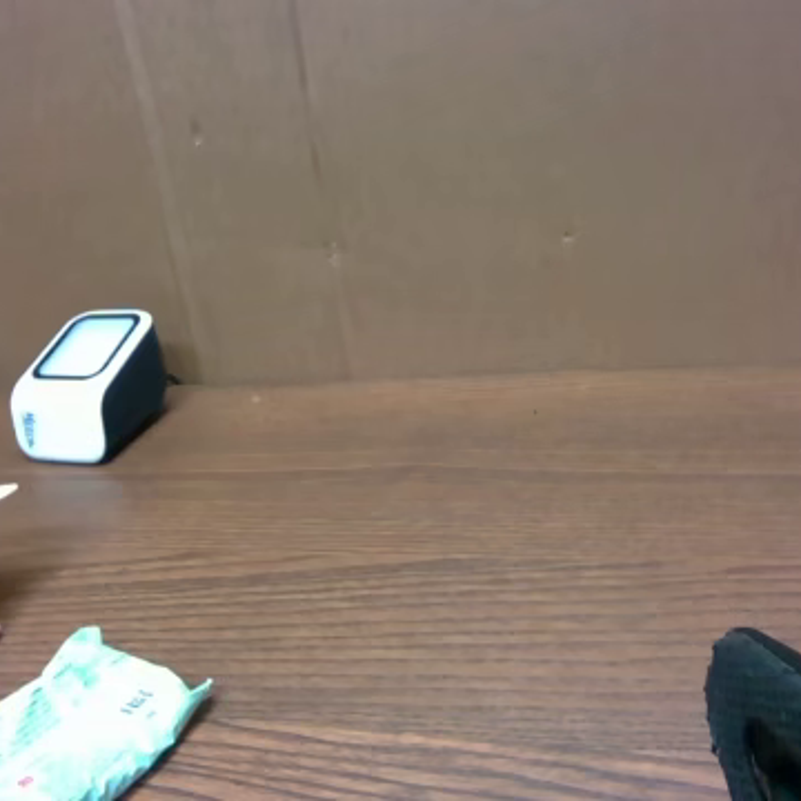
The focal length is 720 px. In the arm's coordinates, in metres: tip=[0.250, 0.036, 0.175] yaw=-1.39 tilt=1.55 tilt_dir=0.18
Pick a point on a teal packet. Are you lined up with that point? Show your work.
Teal packet: at (87, 724)
Where the gripper would land, going straight down: below the image
Offset right in the image ≈ -0.141 m
Offset up in the image ≈ 0.145 m
Image right, in the arm's axes = (cos(yaw), sin(yaw)) = (cos(-1.39), sin(-1.39)) = (0.180, -0.984)
Image up, in the arm's axes = (-sin(yaw), cos(yaw)) = (0.984, 0.180)
Move = offset right * image right + offset up * image up = -0.141 * (0.180, -0.984) + 0.145 * (0.984, 0.180) = (0.117, 0.165) m
Target = tip + move = (0.250, 0.036) + (0.117, 0.165) = (0.367, 0.201) m
Distance to move = sqrt(0.117^2 + 0.165^2) = 0.202 m
Lined up (within 0.02 m)? 0.202 >= 0.02, so no
